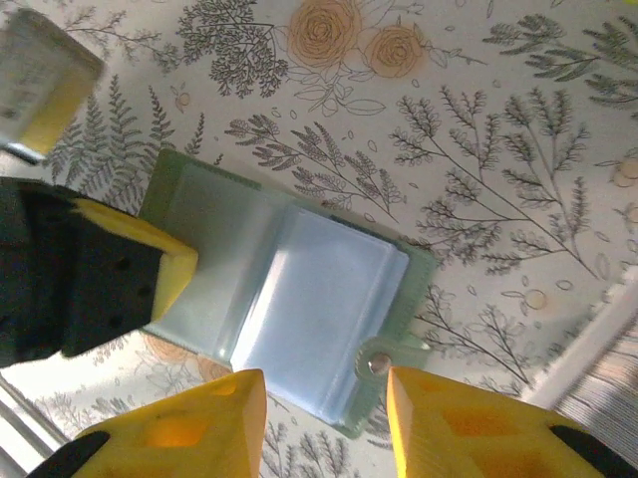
[request] Looking at this photo, would you say the sage-green card holder at (299, 299) is nearer to the camera than pixel (257, 435)?
[reply] no
[request] Quick sanity check: the floral counter at (478, 149) more than 3 in out from the camera?
[reply] yes
[request] depth of pixel (560, 351)
Roughly is fine.
[reply] The depth is 7 in.
[request] How far away does pixel (159, 176) sit from the point where this was shot? Roughly is fine.
[reply] About 9 in.
[request] What is the Euclidean distance between the floral counter at (478, 149) and the sage-green card holder at (299, 299)? Roughly is fine.
[reply] ~5 in
[request] the depth at pixel (225, 312)? Roughly is fine.
[reply] Its depth is about 8 in.
[request] Distance between pixel (560, 351) and pixel (308, 380) please
Roughly is fine.
[reply] Approximately 5 in.
